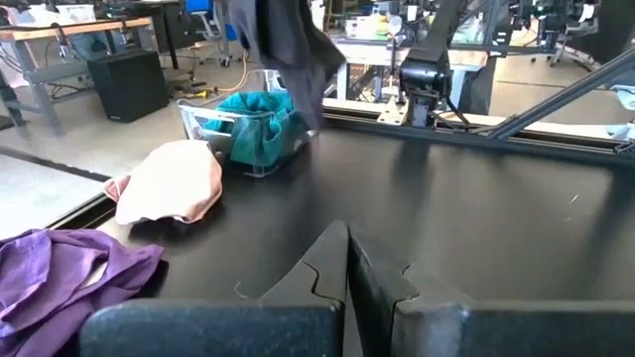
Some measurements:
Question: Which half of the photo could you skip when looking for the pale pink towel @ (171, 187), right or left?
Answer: right

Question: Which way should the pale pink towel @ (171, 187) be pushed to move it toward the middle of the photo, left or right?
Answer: right

